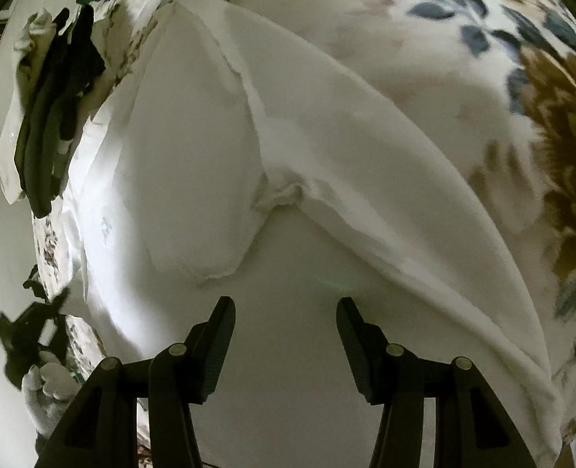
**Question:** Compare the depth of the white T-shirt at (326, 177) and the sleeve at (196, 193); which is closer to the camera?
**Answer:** the white T-shirt

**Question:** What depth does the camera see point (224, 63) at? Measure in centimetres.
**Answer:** 14.4 cm

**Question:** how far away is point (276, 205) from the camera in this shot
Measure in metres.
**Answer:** 0.143 m

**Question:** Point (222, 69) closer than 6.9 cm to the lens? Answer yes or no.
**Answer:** no

